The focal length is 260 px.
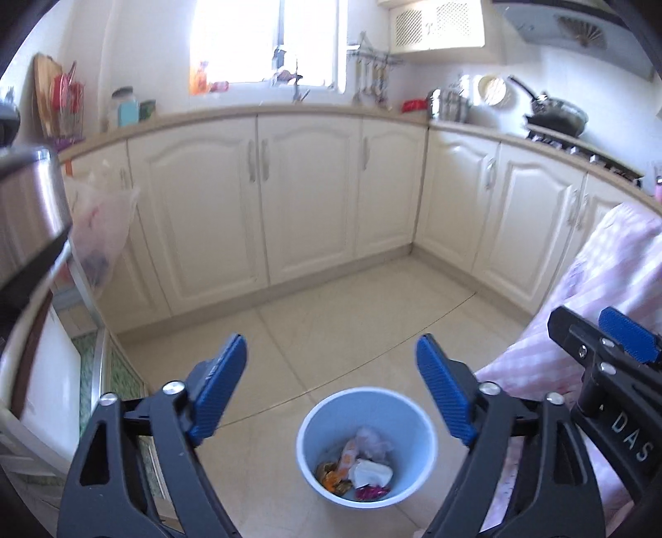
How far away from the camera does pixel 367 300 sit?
1130mm

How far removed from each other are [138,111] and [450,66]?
1923mm

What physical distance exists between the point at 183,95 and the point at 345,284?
4.191 feet

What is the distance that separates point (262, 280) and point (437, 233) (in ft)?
3.00

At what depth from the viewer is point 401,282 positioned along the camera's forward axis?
125.3cm

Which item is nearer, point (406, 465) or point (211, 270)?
point (406, 465)

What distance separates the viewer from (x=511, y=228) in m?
0.89

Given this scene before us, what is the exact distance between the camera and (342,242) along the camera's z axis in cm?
116.3

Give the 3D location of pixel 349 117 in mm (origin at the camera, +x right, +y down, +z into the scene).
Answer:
(71, -588, 868)

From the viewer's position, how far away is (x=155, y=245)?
0.71m

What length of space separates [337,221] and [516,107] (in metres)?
1.35

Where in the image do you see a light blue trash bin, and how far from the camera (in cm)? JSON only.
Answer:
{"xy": [409, 418], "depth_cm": 41.3}

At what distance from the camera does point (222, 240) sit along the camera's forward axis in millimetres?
849

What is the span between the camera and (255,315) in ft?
3.35

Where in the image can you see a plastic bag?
(103, 231)

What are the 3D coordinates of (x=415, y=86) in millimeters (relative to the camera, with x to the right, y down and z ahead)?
(648, -1413, 1528)

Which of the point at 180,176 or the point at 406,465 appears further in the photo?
the point at 180,176

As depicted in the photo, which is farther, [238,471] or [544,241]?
[544,241]

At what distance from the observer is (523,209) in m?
0.82
